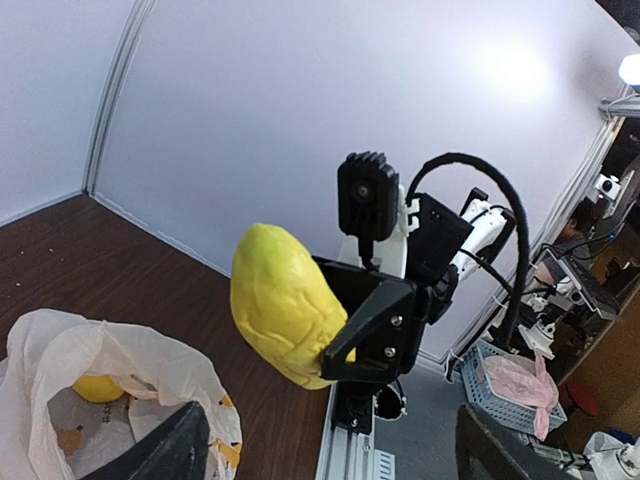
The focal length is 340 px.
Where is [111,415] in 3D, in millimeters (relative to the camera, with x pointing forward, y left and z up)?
(319, 266, -202)

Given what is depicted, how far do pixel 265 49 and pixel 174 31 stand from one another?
0.23 meters

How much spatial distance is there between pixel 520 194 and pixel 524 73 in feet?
0.82

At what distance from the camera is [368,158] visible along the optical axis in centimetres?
19.7

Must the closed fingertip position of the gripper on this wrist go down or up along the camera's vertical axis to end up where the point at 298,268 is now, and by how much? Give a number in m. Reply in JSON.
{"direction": "up", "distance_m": 0.046}

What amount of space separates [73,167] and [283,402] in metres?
0.71

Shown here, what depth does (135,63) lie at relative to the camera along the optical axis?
23.81 inches

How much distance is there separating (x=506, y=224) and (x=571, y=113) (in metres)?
0.34

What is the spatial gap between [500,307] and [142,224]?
0.85 meters

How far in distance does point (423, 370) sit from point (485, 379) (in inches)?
5.72

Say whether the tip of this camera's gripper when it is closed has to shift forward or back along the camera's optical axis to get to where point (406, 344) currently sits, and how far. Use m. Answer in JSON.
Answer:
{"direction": "forward", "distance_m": 0.110}

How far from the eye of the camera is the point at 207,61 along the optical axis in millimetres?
595

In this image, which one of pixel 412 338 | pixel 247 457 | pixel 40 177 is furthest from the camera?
pixel 40 177

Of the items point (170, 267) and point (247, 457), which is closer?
point (247, 457)

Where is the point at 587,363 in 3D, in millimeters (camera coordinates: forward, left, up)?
(2175, -2206, -967)

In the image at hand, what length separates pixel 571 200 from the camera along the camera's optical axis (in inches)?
22.99

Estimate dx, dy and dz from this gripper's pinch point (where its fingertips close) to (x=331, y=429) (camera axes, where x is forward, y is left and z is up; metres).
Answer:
(0.380, -0.003, -0.226)

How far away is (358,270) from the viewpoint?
21.9 centimetres

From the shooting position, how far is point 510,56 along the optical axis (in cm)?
52.0

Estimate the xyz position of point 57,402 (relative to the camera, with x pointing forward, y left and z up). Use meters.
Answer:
(0.287, 0.328, -0.184)

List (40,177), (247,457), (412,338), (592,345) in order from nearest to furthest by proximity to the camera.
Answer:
(412,338) → (247,457) → (40,177) → (592,345)

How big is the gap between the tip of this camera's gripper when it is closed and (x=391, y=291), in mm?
105

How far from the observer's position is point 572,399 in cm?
176.2

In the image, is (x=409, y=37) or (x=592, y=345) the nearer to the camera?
(x=409, y=37)

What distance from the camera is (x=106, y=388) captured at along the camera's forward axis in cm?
30.9

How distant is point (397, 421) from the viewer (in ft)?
1.78

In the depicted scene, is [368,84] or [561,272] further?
[561,272]
